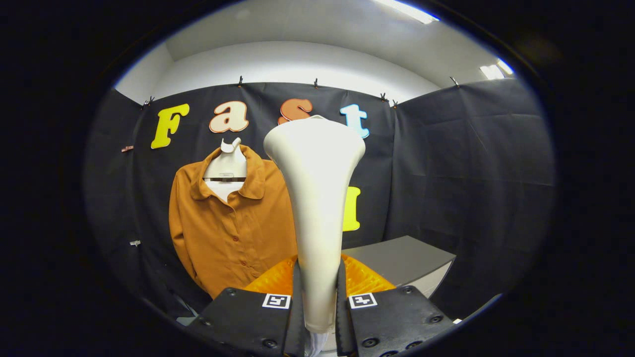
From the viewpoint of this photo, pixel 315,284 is 0.104 metres away.
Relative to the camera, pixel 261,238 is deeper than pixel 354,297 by 0.348 metres.
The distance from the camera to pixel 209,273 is 0.343 metres.
